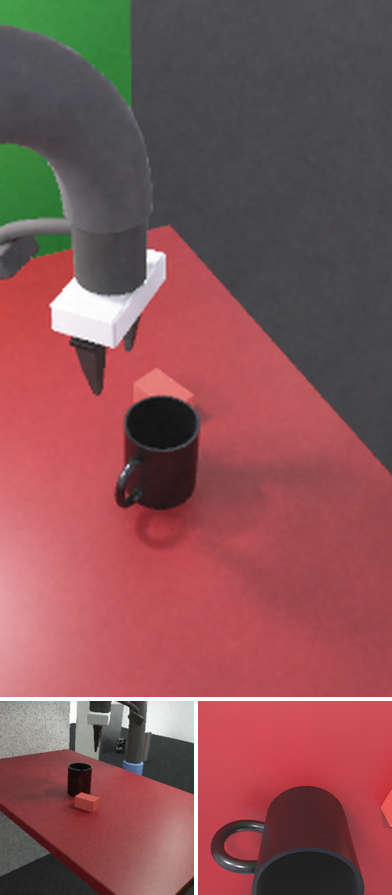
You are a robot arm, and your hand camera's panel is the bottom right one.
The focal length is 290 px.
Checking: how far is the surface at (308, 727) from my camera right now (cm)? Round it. 23cm
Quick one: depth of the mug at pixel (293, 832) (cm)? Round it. 19cm
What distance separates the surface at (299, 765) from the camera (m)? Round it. 0.25m
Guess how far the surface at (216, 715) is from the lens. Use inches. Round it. 9in
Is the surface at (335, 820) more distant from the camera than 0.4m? no
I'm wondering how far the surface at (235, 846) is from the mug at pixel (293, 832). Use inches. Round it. 4in
